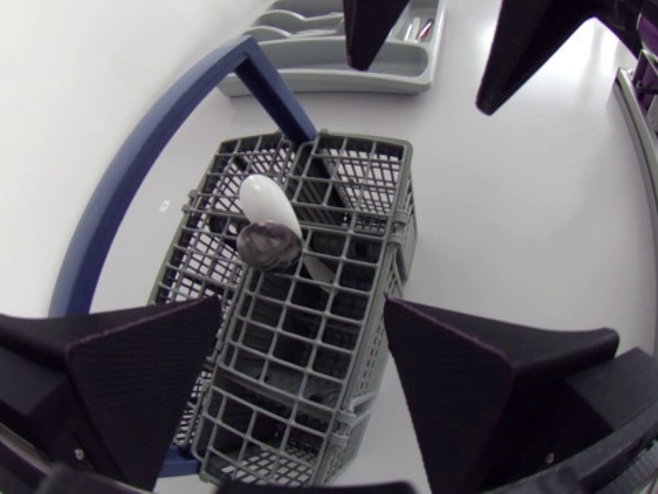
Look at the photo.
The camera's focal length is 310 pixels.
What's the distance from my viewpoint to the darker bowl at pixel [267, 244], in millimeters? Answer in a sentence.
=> The distance from the camera to the darker bowl at pixel [267, 244] is 139 millimeters.
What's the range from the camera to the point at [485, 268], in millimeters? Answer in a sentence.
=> Relative to the camera, the point at [485, 268] sits at a depth of 246 millimeters.
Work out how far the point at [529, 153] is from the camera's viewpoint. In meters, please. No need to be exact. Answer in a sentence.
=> Measured from the camera, the point at [529, 153] is 0.27 meters away.
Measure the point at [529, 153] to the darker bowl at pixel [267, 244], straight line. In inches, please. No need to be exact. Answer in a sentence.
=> The distance separating the point at [529, 153] and the darker bowl at pixel [267, 244] is roughly 11 inches.
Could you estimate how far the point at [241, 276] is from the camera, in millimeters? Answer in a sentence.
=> The camera sees the point at [241, 276] at a depth of 168 millimeters.
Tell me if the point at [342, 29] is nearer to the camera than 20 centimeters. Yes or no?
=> no
